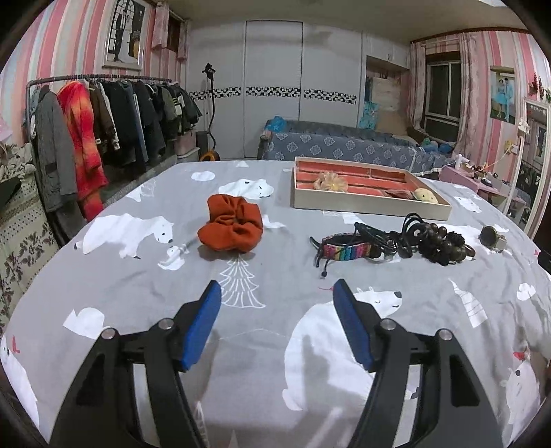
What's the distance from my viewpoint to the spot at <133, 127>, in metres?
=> That's 1.217 m.
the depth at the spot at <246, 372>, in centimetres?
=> That's 12.7 cm.
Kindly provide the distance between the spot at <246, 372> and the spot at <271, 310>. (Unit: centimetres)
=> About 6.3 cm.
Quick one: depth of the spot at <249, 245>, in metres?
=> About 0.231 m from the camera.
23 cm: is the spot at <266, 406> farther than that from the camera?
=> no
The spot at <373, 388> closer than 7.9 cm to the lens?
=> yes
